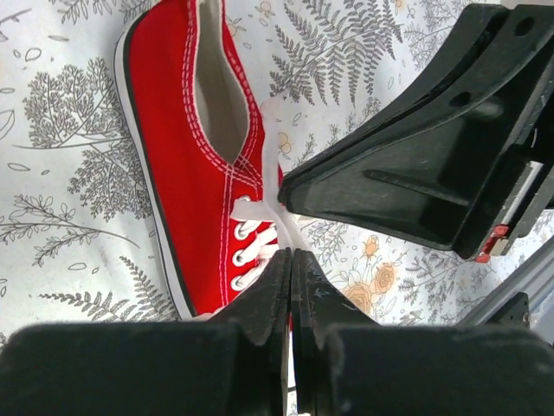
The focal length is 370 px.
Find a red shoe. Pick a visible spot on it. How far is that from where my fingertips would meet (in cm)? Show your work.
Where the fingertips would meet: pixel (296, 259), depth ≈ 14.9 cm
Red shoe: pixel (189, 106), depth ≈ 17.2 cm
Forward = object depth − fingertip depth = 17.2 − 14.9 = 2.3 cm
Right of the fingertips ≈ -5.0 cm
Down from the fingertips ≈ -6.8 cm
Straight-line distance = √(forward² + right² + down²) = √(2.3² + (-5.0)² + (-6.8)²) = 8.7 cm
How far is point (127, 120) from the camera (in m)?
0.201
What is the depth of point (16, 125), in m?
0.184
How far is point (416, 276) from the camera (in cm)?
38.9
